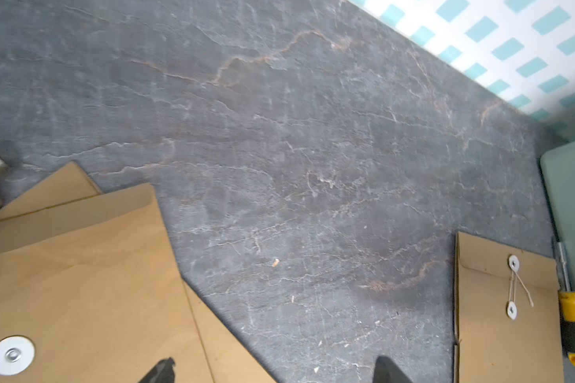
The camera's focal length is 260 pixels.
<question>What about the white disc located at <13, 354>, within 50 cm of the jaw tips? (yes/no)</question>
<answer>yes</answer>
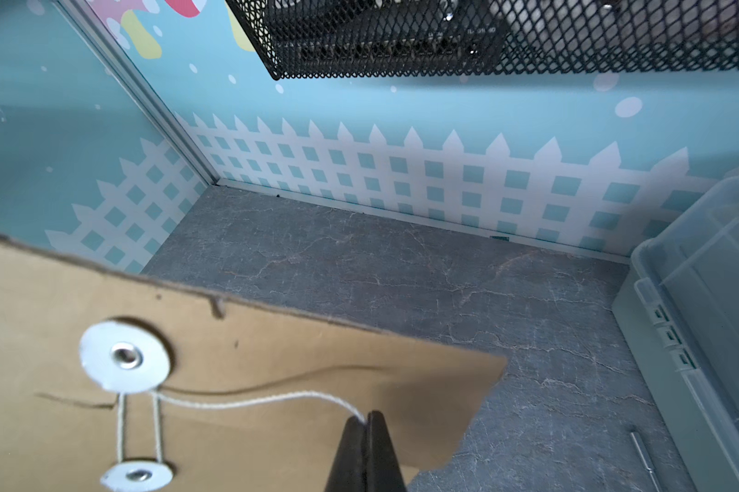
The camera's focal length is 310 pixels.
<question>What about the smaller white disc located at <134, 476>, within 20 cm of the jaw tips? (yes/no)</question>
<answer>yes</answer>
